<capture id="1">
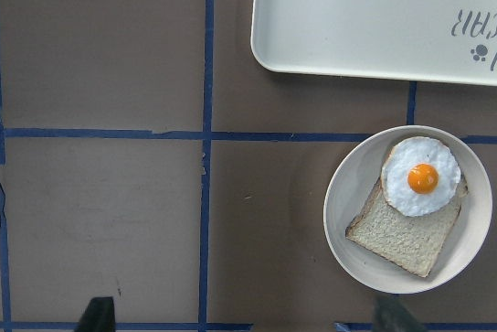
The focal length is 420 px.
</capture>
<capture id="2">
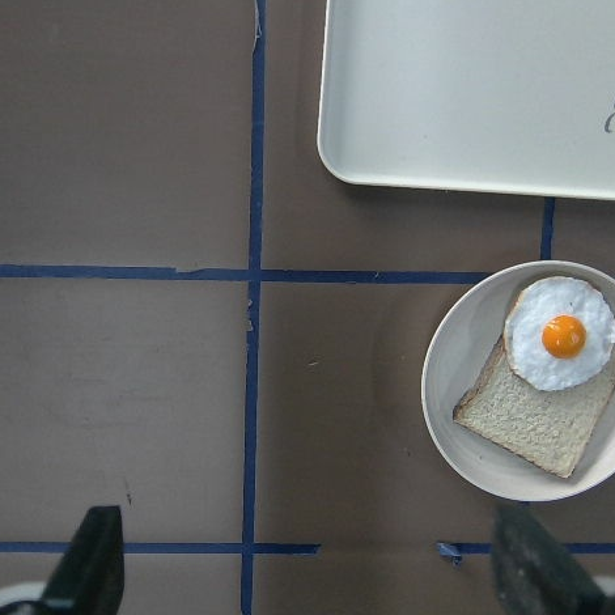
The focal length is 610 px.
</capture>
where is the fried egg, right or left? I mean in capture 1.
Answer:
right
